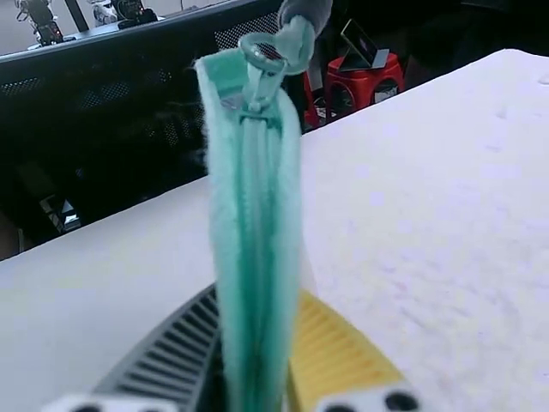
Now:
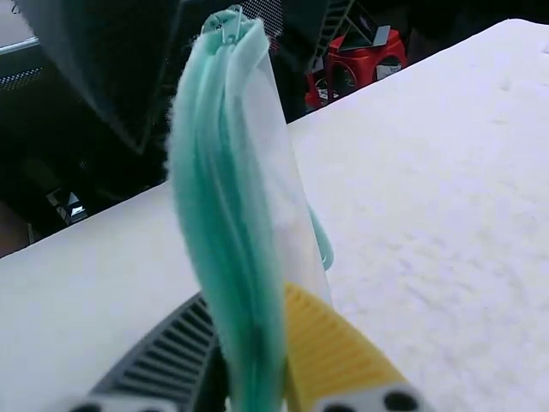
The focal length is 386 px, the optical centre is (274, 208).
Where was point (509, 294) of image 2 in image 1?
[503, 320]
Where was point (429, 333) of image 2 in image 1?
[423, 357]
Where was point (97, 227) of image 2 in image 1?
[91, 237]
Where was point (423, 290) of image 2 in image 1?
[417, 313]
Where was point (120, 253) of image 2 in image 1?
[113, 264]
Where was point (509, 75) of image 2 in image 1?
[506, 104]
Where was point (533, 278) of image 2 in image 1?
[526, 305]
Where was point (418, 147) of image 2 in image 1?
[415, 170]
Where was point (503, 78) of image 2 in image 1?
[499, 107]
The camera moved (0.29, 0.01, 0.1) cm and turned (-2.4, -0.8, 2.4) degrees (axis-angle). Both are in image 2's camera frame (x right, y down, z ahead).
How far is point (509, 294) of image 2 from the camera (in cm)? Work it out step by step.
Same point in image 1: (503, 320)
Lens distortion: small
Without the rotation = (503, 320) rotated by (2.4, 0.8, -2.4) degrees = (512, 294)
Parallax in x = 512 − 509 = 3 px, too small to triangulate
Depth by eye ≈ 26.0 cm
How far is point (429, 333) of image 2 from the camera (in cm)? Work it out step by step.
Same point in image 1: (423, 357)
Lens distortion: small
Without the rotation = (423, 357) rotated by (2.4, 0.8, -2.4) degrees = (433, 333)
Parallax in x = 433 − 429 = 4 px, too small to triangulate
Depth by eye ≈ 25.6 cm
